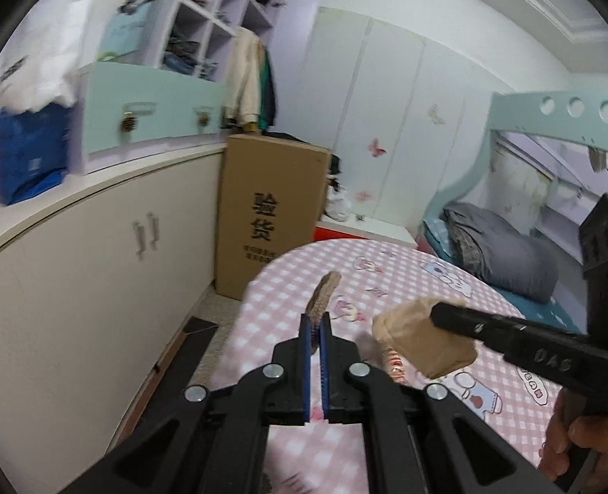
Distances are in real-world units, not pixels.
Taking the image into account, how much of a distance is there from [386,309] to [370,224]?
1375 mm

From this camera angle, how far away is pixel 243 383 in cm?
7.1

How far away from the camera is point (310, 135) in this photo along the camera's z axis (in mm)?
1580

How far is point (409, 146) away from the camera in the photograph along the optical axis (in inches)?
60.04

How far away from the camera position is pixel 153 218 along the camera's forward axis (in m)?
0.659

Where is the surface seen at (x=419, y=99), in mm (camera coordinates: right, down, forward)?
(780, -1028, 1366)

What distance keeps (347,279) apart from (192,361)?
0.874 meters

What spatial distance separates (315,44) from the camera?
1.281m

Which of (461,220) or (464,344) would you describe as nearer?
(464,344)

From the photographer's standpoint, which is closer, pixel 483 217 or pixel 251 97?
pixel 251 97

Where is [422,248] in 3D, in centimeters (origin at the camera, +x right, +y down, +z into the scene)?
(83.9, 0.4, 164.5)

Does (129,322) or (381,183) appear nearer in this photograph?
(129,322)

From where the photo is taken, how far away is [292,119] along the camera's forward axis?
1540mm

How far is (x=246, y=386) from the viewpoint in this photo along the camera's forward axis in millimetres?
69

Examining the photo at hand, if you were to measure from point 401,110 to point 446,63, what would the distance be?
56.0cm

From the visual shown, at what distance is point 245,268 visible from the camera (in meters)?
1.231

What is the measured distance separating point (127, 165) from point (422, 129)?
5.573 ft

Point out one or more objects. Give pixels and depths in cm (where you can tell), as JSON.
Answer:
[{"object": "blue bag", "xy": [24, 157]}, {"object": "cardboard box", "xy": [269, 213], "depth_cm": 109.6}]
